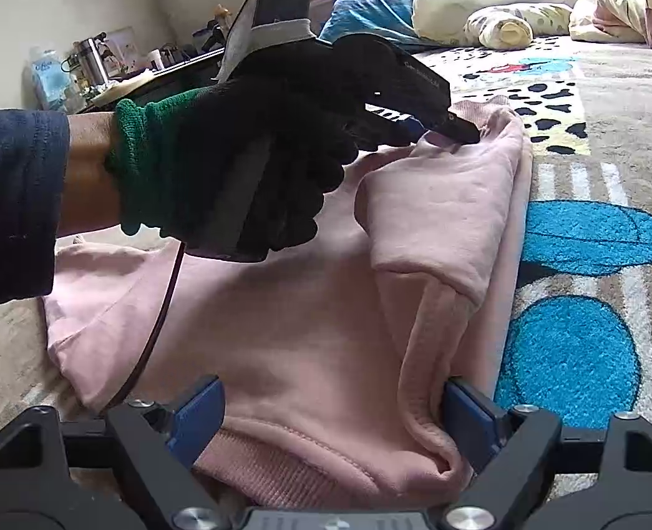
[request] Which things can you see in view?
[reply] I can see a pink garment, a gloved hand with a black gripper device, a patterned rug, some bedding or cushions, a cluttered dark desk and my gripper jaws.
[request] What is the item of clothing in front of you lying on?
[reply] A patterned rug or blanket.
[request] Out of the spot at column 206, row 288 and the spot at column 34, row 200, which is closer in?
[reply] The spot at column 34, row 200
[request] Depth check: is the pink sweatshirt at pixel column 289, row 327 in front of the spot at column 606, row 341 from the camera's point of view?
[reply] No
[request] I'm wondering how far the pink sweatshirt at pixel column 289, row 327 is from the spot at column 34, row 200.
[reply] 13.2 cm
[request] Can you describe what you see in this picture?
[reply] A gloved hand holding a black gripper device reaches over a partly folded pink sweatshirt on a patterned rug, with my own gripper jaws at the bottom of the view.
